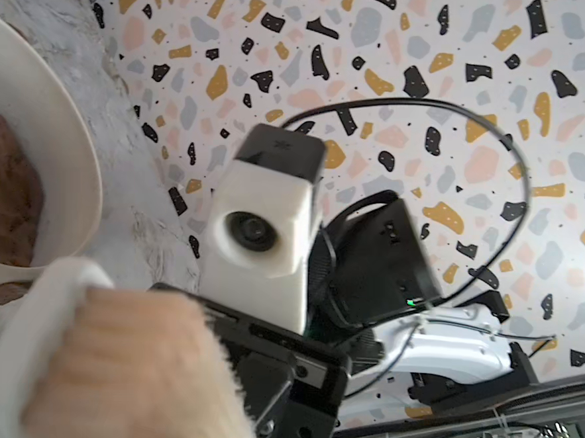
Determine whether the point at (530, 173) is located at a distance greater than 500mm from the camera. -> Yep
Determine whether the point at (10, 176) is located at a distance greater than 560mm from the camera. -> Nope
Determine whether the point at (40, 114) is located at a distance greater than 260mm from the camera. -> Yep
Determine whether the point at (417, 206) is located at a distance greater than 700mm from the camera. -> Yep
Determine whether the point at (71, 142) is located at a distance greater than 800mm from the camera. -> Nope
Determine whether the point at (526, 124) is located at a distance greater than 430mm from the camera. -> Yep
